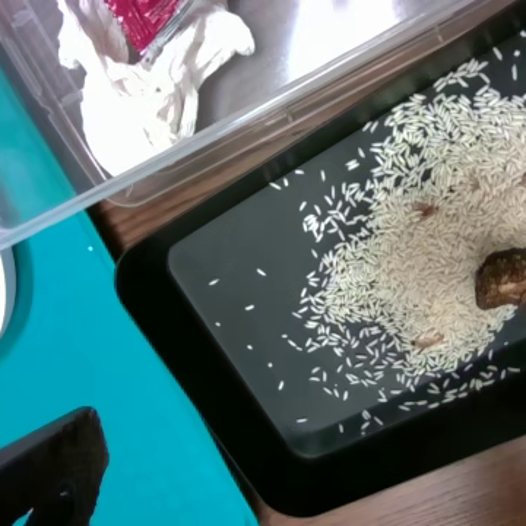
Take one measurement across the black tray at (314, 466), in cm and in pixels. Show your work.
Real size ≈ 19.6 cm
Edges: (355, 108), (497, 441)
Size in pixels = sqrt((497 - 355)^2 + (441 - 108)^2) = 362 px
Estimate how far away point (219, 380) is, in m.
0.292
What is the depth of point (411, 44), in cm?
23.6
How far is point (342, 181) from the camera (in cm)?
25.9
